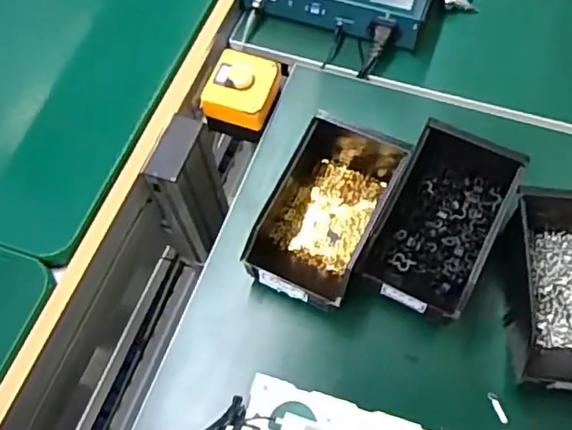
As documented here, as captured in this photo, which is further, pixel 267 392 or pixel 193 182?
pixel 193 182

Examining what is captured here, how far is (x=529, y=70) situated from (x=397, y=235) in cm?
59.1

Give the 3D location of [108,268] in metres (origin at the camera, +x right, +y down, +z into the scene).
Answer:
(-0.182, 0.055, 0.586)

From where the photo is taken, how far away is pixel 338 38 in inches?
27.47

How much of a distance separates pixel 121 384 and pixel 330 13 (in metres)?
0.603

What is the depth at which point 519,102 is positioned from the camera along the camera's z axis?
1.003 metres

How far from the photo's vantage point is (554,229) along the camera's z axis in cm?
57.6

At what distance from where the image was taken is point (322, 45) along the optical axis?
0.710 metres

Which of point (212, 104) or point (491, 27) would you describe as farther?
point (491, 27)

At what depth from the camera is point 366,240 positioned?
1.664 feet

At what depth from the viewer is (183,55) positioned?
65.8 cm

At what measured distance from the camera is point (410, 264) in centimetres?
54.9

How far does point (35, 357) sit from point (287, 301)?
0.769 feet

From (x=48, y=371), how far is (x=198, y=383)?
139mm

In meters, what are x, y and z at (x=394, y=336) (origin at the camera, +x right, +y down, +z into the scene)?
(0.102, 0.114, 0.536)

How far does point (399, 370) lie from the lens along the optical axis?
527 mm

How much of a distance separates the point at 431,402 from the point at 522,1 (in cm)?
73.7

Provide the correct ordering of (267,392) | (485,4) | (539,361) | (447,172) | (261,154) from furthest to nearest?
(485,4), (261,154), (447,172), (539,361), (267,392)

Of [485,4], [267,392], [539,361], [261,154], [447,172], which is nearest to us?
[267,392]

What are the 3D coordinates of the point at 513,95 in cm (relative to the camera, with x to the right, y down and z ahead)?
(40.1, -21.0, 100.4)

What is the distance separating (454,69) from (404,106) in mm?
390

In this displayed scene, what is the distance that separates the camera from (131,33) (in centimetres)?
79.6

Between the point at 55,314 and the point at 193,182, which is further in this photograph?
the point at 193,182
